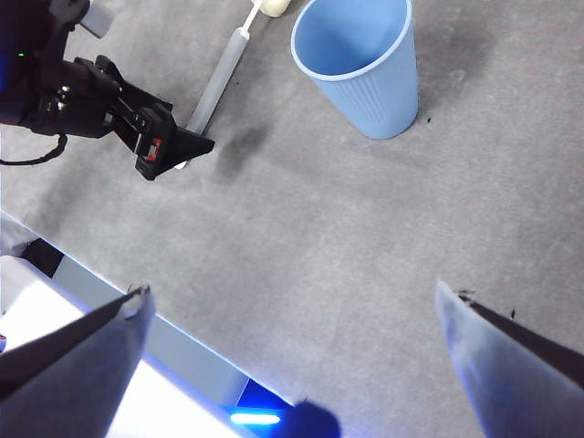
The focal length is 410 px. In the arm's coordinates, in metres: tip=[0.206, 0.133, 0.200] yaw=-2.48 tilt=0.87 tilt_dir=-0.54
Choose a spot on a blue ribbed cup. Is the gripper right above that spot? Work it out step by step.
Blue ribbed cup: at (351, 45)
Where the gripper would land: (399, 357)
Error right in the image ~ -0.005 m
Error up in the image ~ 0.228 m
Image right, in the arm's axes = (cos(yaw), sin(yaw)) = (cos(-2.48), sin(-2.48)) = (-0.789, -0.614)
Image up, in the arm's axes = (-sin(yaw), cos(yaw)) = (0.614, -0.789)
Move = error right * image right + error up * image up = -0.005 * (-0.789, -0.614) + 0.228 * (0.614, -0.789) = (0.144, -0.177) m
Goal = tip + move = (0.206, 0.133) + (0.144, -0.177) = (0.350, -0.044) m
Length of the move = sqrt(0.144**2 + (-0.177)**2) = 0.228 m
Lined up (within 0.02 m)? 0.228 >= 0.02, so no
